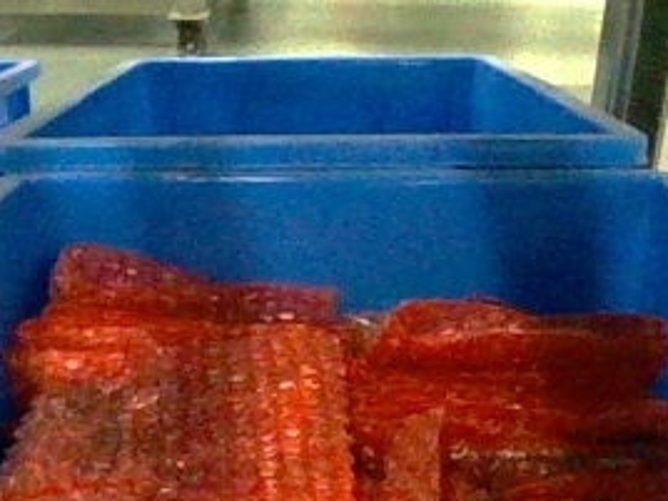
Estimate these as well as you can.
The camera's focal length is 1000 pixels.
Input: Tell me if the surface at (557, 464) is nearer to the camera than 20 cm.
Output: No.
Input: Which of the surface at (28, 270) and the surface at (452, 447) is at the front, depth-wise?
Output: surface at (452, 447)
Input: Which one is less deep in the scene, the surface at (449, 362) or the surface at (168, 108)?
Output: surface at (449, 362)
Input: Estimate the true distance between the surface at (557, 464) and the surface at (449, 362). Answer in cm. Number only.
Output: 6.3
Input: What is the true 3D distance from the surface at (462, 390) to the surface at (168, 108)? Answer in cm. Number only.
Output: 59.2
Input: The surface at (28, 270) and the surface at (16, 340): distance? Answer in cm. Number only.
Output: 4.4
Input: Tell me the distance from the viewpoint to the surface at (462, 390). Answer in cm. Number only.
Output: 42.8
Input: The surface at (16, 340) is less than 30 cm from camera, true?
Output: No.
